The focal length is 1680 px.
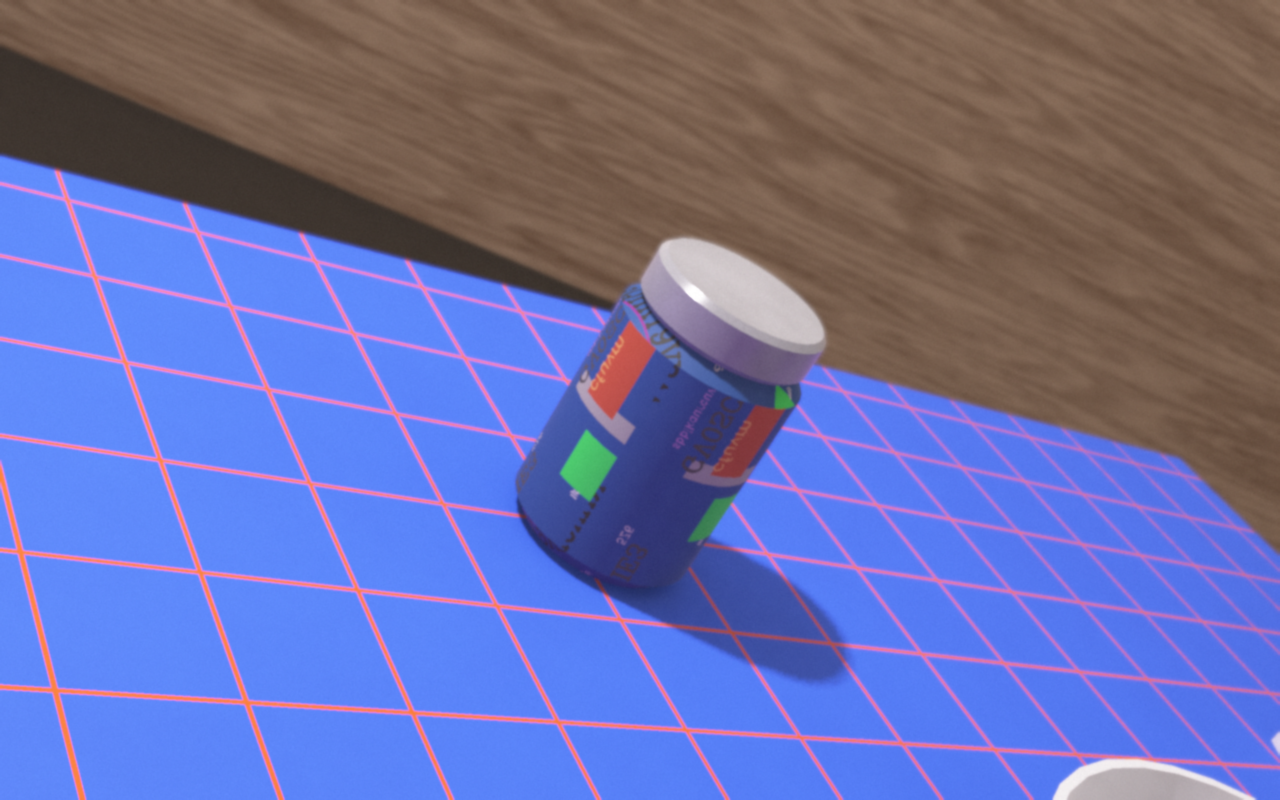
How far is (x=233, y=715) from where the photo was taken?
37.8 centimetres

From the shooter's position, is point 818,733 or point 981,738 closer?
point 818,733

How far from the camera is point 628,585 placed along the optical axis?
0.508m

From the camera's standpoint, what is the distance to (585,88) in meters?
3.102

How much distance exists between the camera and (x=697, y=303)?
1.540ft

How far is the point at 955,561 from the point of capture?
65.9 centimetres

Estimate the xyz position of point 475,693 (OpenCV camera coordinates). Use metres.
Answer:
(-0.042, 0.075, 0.430)

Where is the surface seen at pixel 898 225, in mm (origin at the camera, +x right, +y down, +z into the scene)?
(517, -349, 3362)

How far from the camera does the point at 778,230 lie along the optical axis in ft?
10.902

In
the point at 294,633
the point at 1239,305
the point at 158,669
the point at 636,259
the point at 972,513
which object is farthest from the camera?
the point at 1239,305

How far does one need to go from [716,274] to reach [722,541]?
0.117 m

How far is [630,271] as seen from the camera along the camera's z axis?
10.880 feet

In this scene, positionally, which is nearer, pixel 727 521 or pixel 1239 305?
pixel 727 521

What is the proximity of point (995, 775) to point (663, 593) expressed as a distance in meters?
0.121

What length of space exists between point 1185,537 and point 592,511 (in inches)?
17.40

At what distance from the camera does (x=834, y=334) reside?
3.471m

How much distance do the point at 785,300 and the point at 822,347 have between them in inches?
0.86
